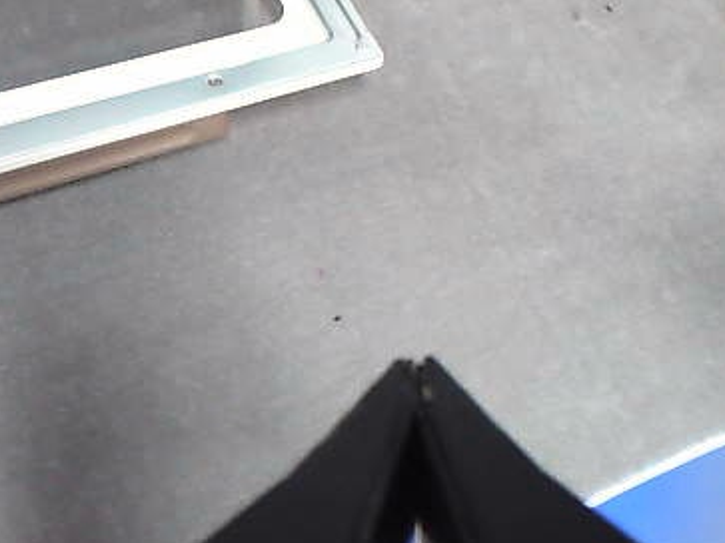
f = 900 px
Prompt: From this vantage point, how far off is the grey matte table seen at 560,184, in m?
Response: 0.49

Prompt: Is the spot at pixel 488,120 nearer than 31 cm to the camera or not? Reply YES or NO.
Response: NO.

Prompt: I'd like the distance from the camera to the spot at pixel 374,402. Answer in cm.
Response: 11

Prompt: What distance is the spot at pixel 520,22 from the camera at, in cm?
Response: 54

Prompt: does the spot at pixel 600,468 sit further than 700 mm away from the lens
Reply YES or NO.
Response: NO.

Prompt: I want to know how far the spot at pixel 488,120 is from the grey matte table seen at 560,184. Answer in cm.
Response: 5

